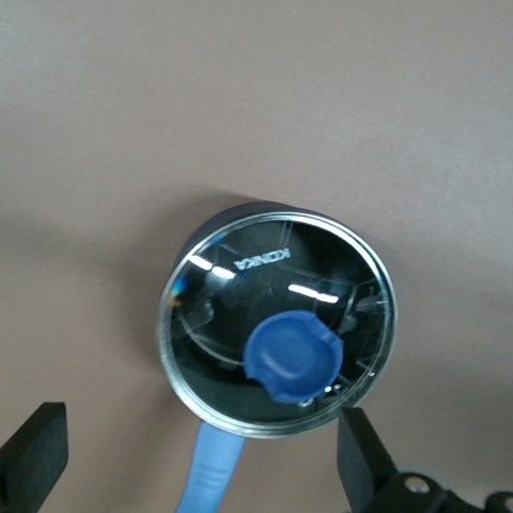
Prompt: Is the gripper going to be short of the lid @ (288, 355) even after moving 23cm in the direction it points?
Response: No

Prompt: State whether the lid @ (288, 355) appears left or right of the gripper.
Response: Right, as far as I can tell.

